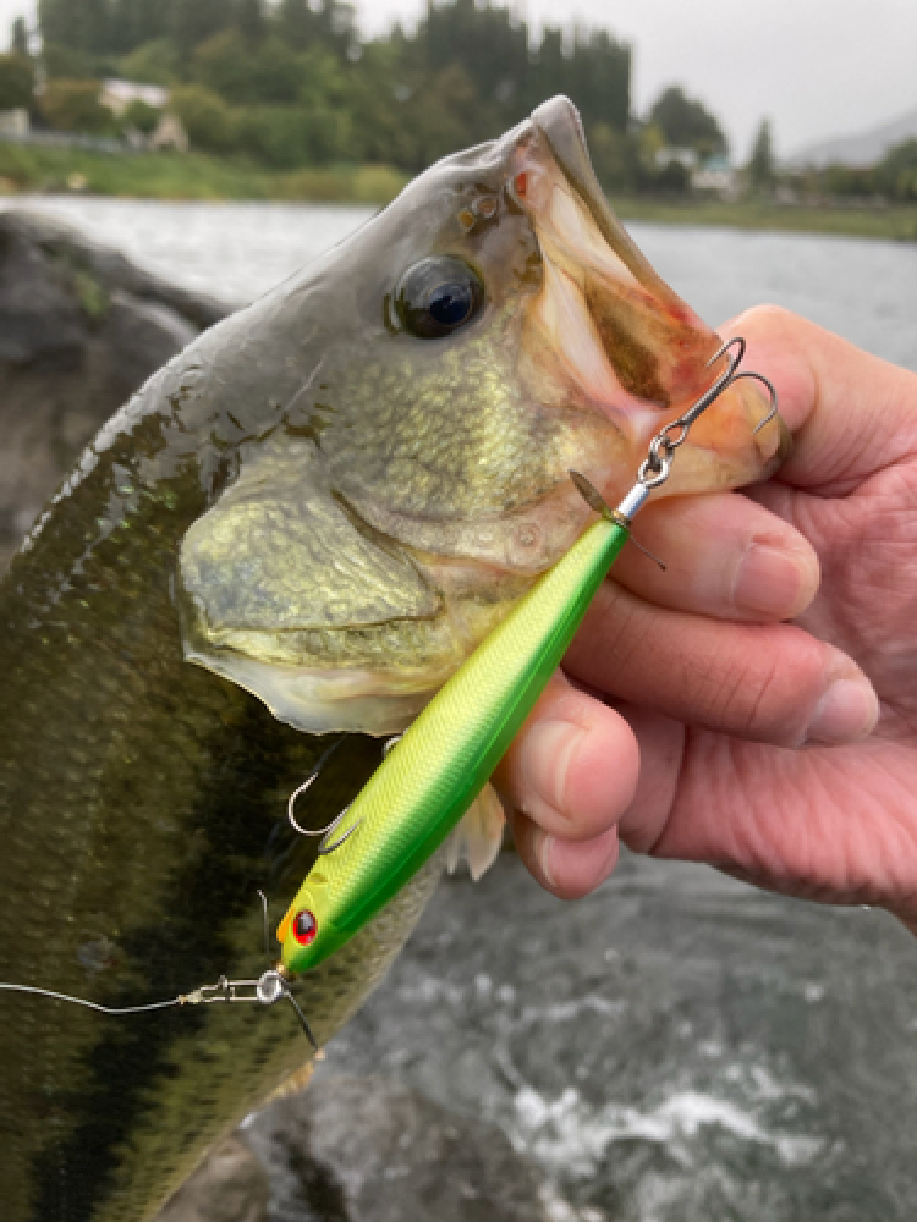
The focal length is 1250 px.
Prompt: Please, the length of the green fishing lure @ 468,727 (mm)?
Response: About 110 mm

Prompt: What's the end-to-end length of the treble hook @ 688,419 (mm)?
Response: About 26 mm

